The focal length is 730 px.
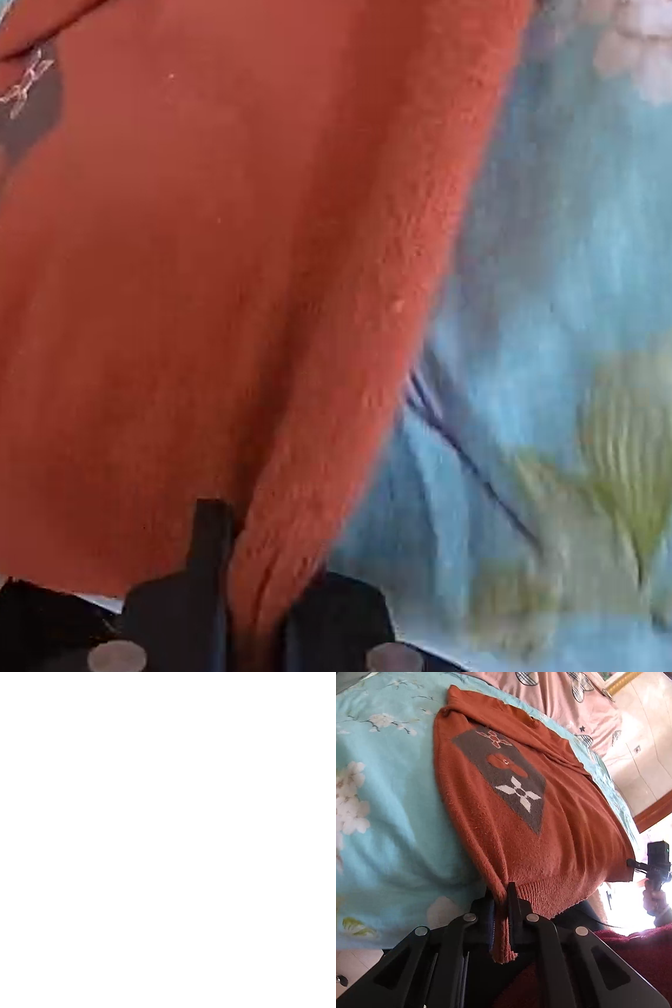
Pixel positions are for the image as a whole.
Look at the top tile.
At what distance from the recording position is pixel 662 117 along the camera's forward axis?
10.6 cm

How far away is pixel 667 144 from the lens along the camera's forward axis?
0.104 meters

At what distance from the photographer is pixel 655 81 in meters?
0.109

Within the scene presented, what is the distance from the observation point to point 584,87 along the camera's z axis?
0.119m

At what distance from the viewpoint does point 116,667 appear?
0.078 m

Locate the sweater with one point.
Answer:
(254, 148)

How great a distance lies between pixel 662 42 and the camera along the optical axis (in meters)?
0.109

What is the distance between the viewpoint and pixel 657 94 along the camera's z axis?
107 millimetres

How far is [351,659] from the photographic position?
84 millimetres
